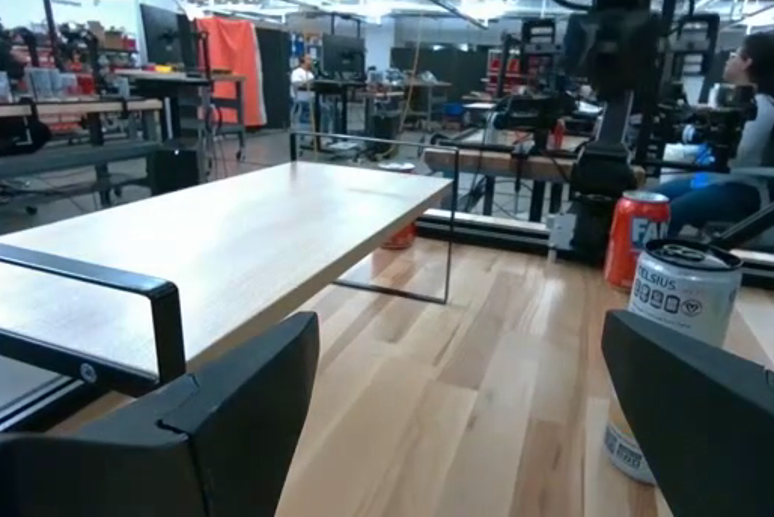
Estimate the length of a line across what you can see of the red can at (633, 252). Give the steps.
Actual size ≈ 12.4 cm
Endpoints: (627, 288), (646, 192)
Size in the image = √((646 − 627)² + (288 − 192)²) = 98 px
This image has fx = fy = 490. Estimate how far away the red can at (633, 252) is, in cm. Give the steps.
Depth = focal length × actual size / size in the image = 490 × 12.4 / 98 = 62.0 cm
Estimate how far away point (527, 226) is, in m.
0.83
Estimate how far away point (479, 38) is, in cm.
406.3
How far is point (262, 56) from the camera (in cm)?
452.3
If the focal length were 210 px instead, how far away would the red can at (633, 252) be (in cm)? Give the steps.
Depth = focal length × actual size / size in the image = 210 × 12.4 / 98 = 26.6 cm
